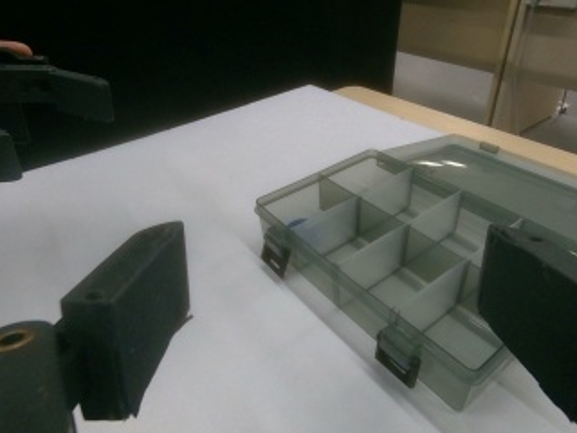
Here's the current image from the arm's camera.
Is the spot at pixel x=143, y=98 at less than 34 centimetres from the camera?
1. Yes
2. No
2.
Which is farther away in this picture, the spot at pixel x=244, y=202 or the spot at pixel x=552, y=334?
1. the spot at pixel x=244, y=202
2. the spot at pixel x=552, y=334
1.
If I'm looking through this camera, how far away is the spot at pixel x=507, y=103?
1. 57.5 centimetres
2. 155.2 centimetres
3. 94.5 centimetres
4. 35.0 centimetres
2.
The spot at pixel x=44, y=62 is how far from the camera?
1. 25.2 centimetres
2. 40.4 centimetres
1.
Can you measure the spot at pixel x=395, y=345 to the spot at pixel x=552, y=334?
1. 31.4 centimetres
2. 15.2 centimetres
2.
